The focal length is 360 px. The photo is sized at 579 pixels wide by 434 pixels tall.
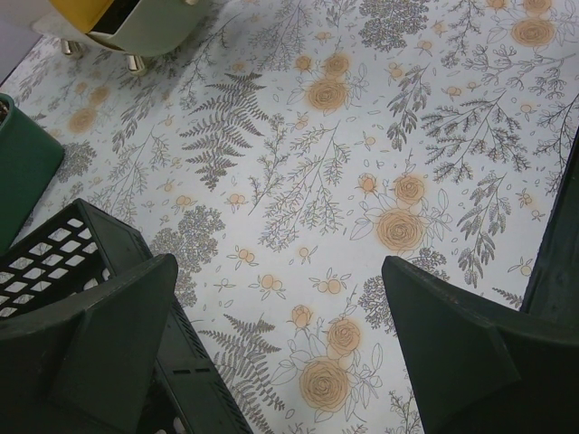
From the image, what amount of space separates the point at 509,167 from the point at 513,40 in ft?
0.50

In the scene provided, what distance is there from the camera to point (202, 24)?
1.547ft

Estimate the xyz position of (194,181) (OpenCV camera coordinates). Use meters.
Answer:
(-0.095, -0.042, 0.383)

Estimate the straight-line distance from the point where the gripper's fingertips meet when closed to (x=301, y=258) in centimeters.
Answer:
18.1

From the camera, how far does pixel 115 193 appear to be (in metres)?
0.40

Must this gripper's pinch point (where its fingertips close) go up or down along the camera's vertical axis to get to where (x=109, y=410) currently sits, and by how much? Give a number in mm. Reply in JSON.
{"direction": "down", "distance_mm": 33}

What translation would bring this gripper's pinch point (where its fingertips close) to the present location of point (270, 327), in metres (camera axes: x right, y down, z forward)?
(-0.009, 0.076, 0.162)

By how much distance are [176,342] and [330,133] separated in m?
0.25

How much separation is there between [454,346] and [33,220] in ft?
1.53

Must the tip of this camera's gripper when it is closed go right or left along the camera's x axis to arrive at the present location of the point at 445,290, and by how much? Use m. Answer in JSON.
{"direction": "right", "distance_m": 0.048}

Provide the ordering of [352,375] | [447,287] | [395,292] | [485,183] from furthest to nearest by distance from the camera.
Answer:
[485,183] > [352,375] > [395,292] > [447,287]

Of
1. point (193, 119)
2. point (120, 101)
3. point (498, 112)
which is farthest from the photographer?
point (120, 101)

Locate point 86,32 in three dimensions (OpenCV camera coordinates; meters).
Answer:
(-0.201, -0.193, 0.360)

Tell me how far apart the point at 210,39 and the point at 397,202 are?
1.065ft

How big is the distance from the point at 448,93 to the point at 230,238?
0.27 meters

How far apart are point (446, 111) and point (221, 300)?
288 mm

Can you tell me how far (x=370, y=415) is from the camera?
0.27m

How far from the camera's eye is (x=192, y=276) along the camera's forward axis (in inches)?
13.54

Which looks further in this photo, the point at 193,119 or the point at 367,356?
the point at 193,119

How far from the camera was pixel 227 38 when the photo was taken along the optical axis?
45.2 centimetres

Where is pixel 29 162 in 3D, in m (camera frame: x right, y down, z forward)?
(-0.283, -0.065, 0.393)

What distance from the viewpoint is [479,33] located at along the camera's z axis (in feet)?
1.24

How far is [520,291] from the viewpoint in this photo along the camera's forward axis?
0.28 meters

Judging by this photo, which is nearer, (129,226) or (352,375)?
(352,375)

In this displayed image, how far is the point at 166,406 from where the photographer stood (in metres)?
0.30

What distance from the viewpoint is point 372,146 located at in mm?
354
